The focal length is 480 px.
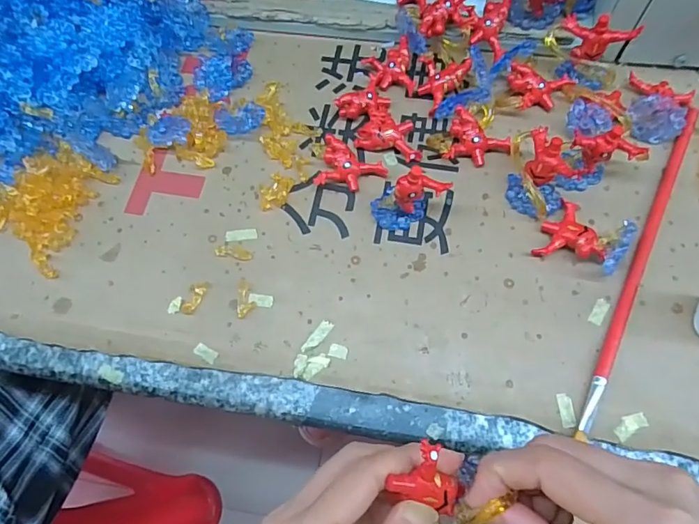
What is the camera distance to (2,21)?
35.4 centimetres

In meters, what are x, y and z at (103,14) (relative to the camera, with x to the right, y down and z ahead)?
(-0.185, -0.186, 0.360)

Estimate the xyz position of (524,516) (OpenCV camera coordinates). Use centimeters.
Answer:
(7.2, 10.5, 19.7)

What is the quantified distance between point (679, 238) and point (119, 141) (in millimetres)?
399

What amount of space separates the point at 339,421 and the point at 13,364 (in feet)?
0.701

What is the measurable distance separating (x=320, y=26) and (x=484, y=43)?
12.9cm

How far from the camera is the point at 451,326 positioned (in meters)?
0.294

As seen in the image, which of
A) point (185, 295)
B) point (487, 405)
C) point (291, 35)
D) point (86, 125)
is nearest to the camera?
point (487, 405)

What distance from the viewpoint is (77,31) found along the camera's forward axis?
352 mm

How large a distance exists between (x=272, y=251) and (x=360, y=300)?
0.226 ft

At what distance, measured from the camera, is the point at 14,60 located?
0.347 metres

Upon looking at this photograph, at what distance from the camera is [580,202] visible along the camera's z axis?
32.6cm

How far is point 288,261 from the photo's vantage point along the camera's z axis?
1.042 feet

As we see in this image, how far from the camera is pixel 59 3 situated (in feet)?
1.204

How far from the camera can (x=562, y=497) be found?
18.0 cm

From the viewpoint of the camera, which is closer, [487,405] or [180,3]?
[487,405]

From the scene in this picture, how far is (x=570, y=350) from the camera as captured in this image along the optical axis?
28.7 cm

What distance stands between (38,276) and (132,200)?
78 millimetres

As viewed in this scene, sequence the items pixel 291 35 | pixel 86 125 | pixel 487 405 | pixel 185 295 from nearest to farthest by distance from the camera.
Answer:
1. pixel 487 405
2. pixel 185 295
3. pixel 86 125
4. pixel 291 35

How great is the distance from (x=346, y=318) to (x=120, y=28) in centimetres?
28.0

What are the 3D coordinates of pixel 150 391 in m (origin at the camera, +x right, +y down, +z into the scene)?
(-0.124, 0.081, 0.298)

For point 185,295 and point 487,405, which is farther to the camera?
point 185,295
